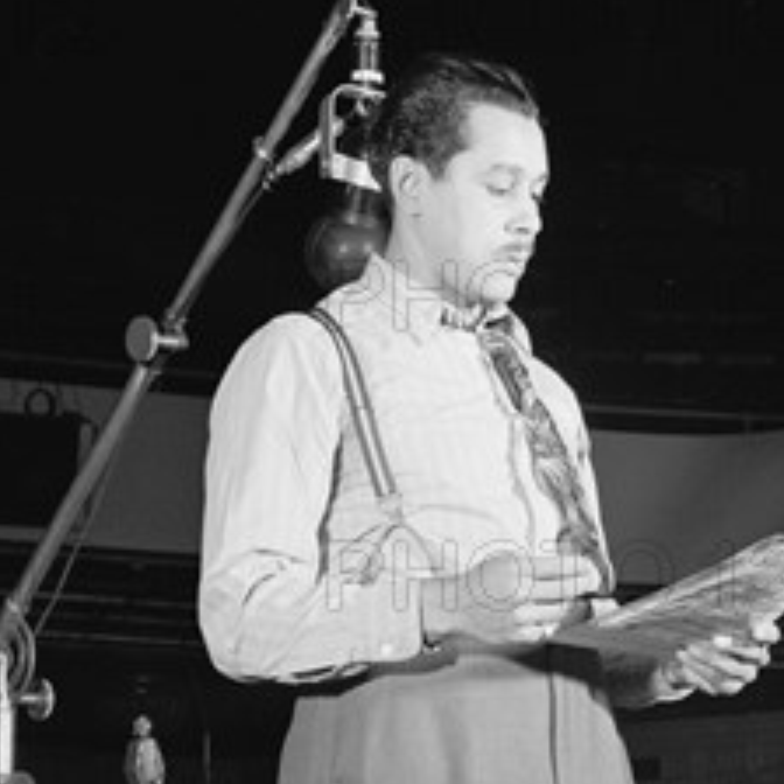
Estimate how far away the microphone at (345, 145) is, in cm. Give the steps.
Opposite edges: (361, 0), (336, 290)
Real size parallel to the image plane ~ 39.0 cm
Apparent size = sqrt((361 - 336)**2 + (290 - 0)**2) = 291 px
Focal length ~ 2030 px
Distance = focal length * real size / apparent size = 2030 * 39.0 / 291 = 272.1 cm
